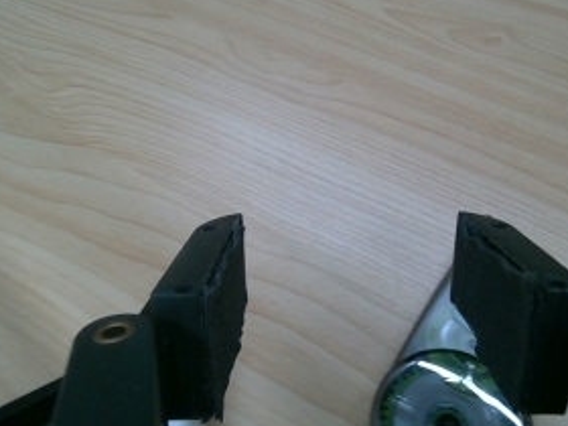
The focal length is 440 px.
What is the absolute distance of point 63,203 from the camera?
0.215 metres

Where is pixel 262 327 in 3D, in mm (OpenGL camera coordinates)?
(-8, -44, -171)

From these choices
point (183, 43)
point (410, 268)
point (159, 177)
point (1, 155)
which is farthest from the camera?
point (183, 43)

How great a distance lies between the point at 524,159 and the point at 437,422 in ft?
0.401

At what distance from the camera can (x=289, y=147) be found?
0.212 m

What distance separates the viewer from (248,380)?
0.161 meters

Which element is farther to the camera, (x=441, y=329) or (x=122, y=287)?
(x=122, y=287)

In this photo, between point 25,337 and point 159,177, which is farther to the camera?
point 159,177

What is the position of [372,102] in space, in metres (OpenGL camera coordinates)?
(0.044, 0.055, -0.218)

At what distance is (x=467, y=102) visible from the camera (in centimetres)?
21.0

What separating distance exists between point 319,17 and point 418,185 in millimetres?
127

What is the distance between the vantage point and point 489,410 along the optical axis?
0.426 feet

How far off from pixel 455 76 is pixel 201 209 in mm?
143

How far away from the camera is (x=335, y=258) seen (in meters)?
0.180

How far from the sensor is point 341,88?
22.6 centimetres

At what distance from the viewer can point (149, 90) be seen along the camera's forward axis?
0.802 ft

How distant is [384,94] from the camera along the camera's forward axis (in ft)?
0.720

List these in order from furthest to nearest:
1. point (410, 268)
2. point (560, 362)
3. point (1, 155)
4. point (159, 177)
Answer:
point (1, 155)
point (159, 177)
point (410, 268)
point (560, 362)

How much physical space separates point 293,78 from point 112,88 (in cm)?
10.1

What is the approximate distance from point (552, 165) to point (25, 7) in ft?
1.081

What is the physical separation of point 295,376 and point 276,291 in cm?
3.4

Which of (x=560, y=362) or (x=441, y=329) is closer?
(x=560, y=362)

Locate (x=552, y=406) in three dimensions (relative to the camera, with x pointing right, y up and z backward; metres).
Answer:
(0.044, -0.032, -0.069)
